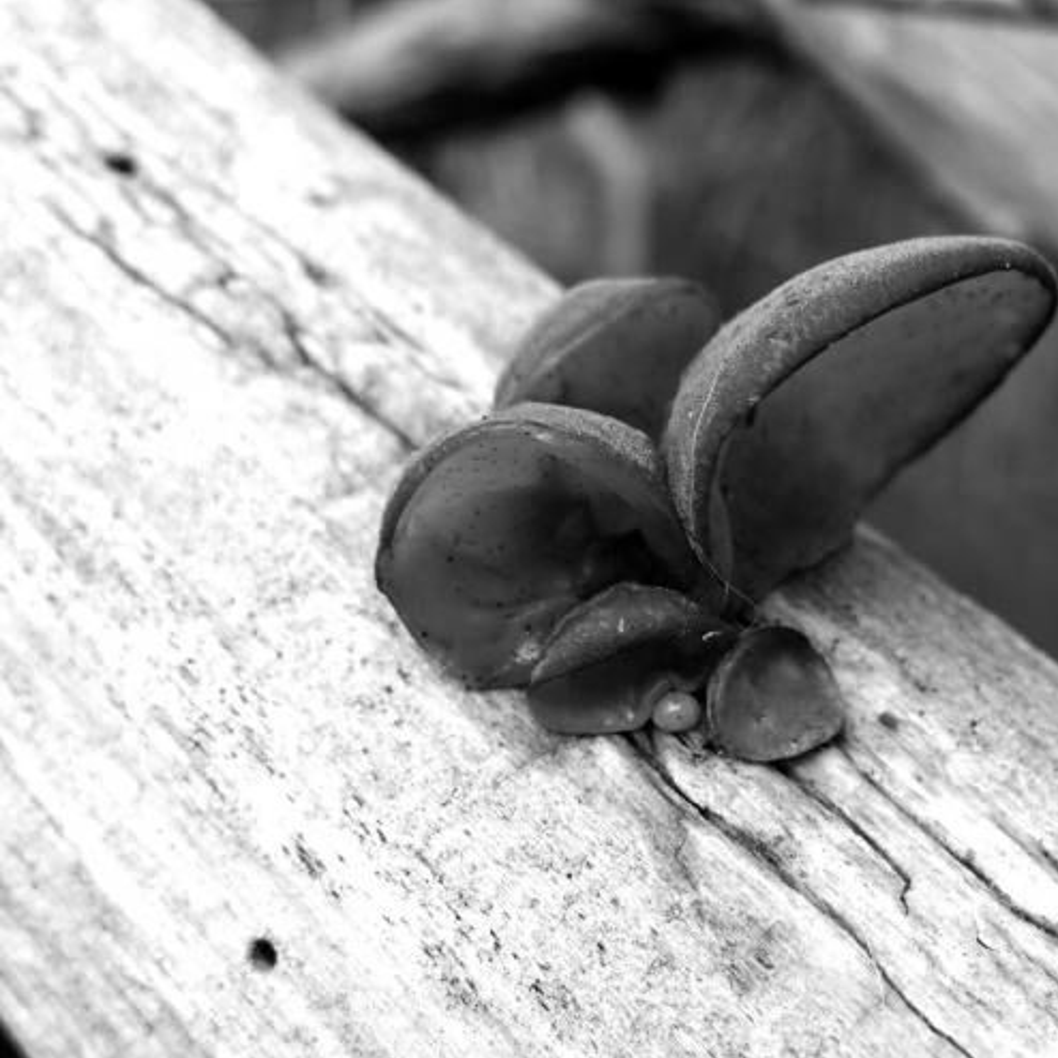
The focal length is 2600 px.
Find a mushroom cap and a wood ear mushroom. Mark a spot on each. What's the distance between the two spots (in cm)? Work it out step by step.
Mushroom cap: pixel (842, 393), depth ≈ 22.1 cm
Wood ear mushroom: pixel (697, 508), depth ≈ 20.2 cm
Offset in the image plane ≈ 1.6 cm
Depth offset = 22.1 − 20.2 = 1.9 cm
Total distance = √(offset in the image plane² + depth offset²) = √(1.6² + 1.9²) = 2.5 cm
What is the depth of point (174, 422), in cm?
23.0
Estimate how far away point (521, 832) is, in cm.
20.5
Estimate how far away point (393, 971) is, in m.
0.201
